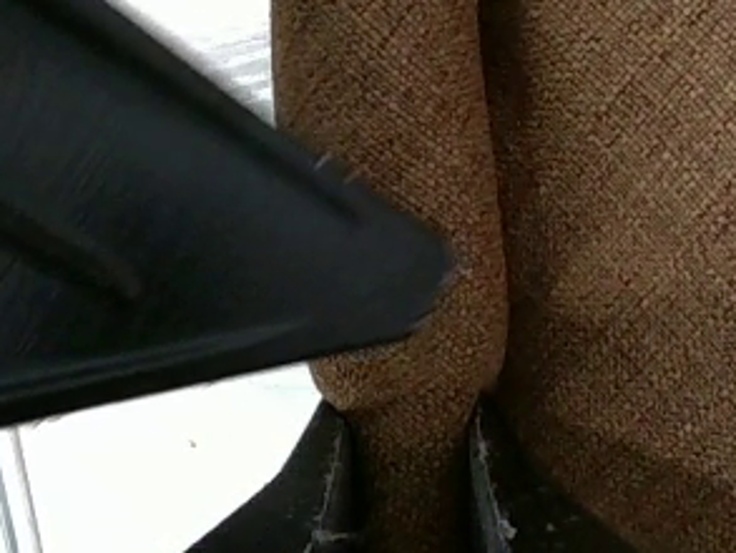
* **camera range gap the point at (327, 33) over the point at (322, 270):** 2.6 centimetres.
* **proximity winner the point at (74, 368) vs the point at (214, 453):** The point at (74, 368).
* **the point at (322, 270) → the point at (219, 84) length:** 2.1 centimetres.
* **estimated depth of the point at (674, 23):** 12.0 centimetres.
